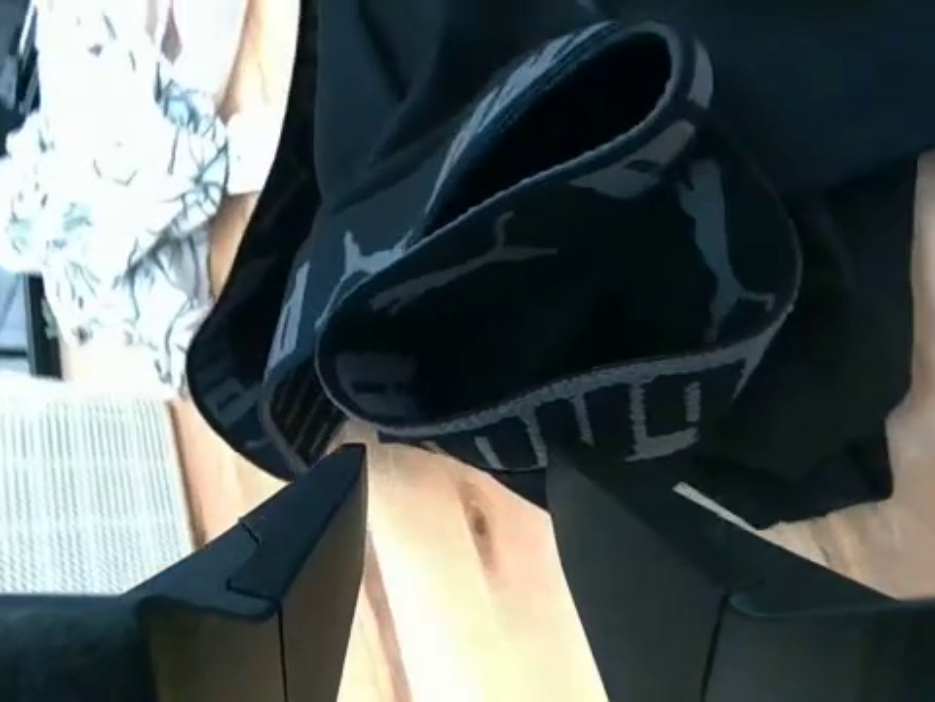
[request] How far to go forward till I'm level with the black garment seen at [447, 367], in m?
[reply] 0.031
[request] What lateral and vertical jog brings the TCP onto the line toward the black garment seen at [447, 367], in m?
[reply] left 0.002 / up 0.007
